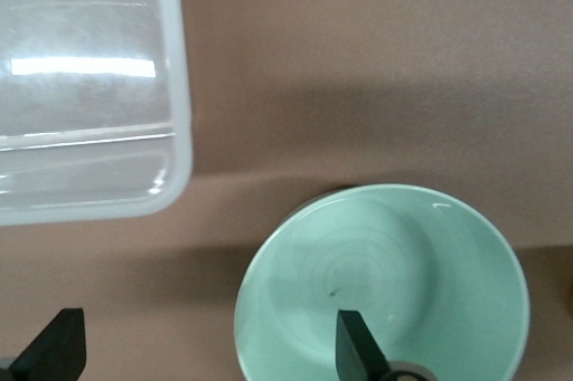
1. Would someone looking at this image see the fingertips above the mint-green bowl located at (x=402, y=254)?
No.
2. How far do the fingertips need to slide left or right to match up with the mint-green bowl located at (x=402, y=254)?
3.7 in right.
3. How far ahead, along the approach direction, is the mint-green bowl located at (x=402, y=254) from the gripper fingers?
2.2 in along the approach axis.
